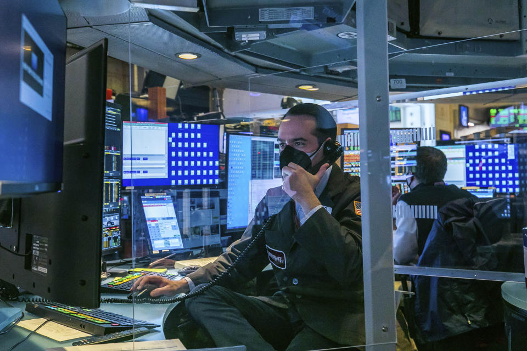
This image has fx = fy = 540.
Between the keyboard at (86, 317) and the computer monitor at (112, 180), the one more in the foreground is the keyboard.
The real-world distance between the paper on desk at (52, 329) and the keyboard at (86, 317) is approximately 0.09m.
The estimate for the length of the computer monitor at (112, 180) is 0.57m.
